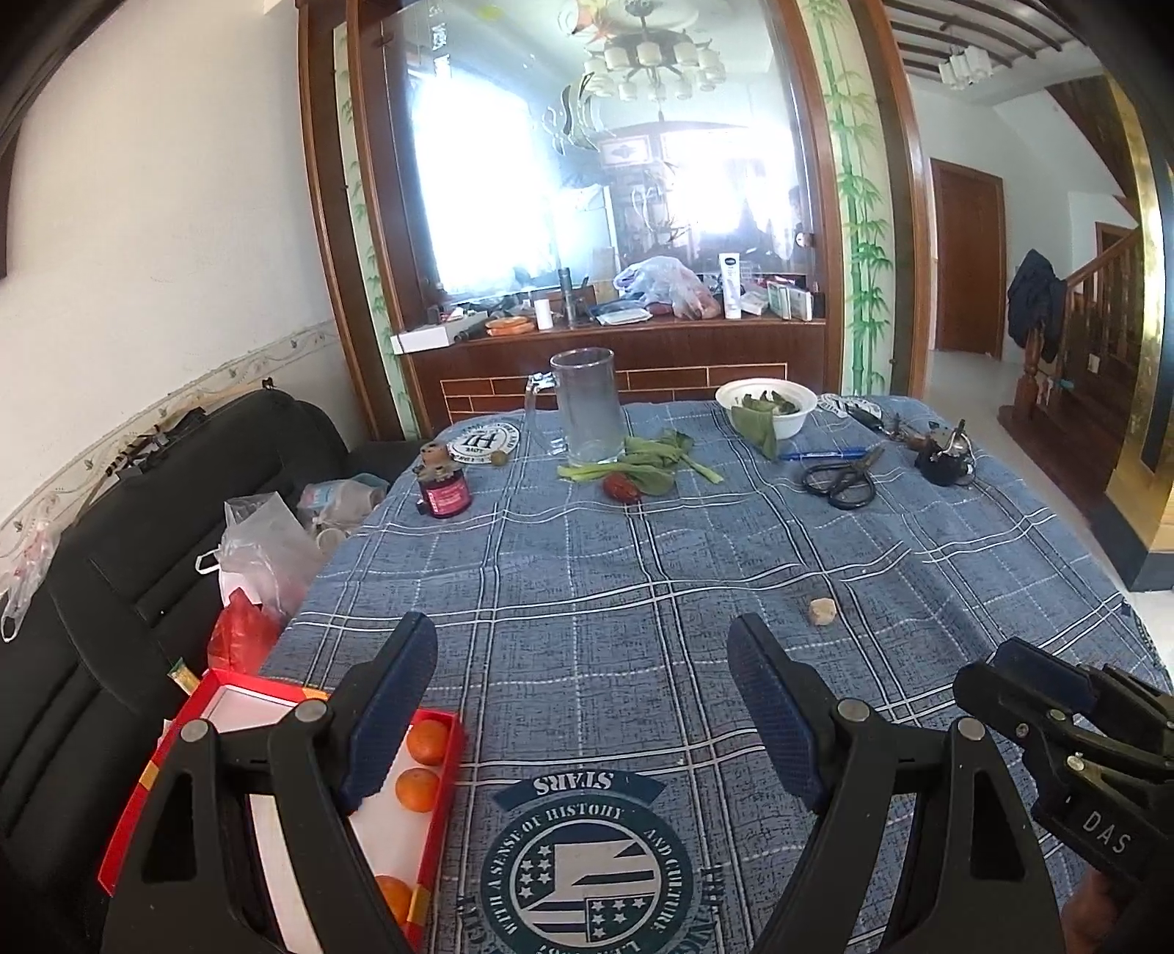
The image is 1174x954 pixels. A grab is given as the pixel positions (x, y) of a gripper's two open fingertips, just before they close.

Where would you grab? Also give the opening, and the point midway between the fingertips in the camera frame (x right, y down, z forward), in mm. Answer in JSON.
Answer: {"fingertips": [[594, 487], [652, 499]], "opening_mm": 77, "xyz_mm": [46, -4, 521]}

